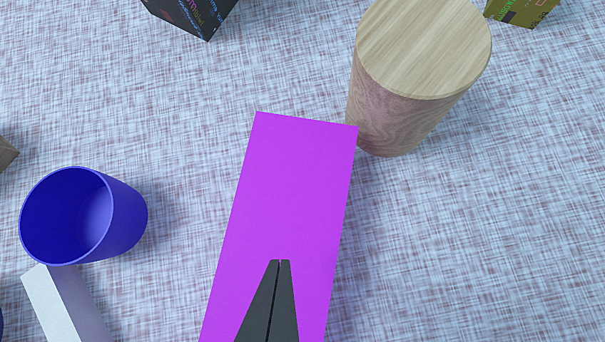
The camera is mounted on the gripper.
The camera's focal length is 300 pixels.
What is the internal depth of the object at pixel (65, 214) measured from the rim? around 0.03 meters
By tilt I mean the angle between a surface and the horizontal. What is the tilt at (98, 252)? around 89°
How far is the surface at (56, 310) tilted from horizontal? around 0°
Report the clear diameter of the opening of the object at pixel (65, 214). around 0.05 meters
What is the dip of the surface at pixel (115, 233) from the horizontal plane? around 89°
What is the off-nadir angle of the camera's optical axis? around 15°
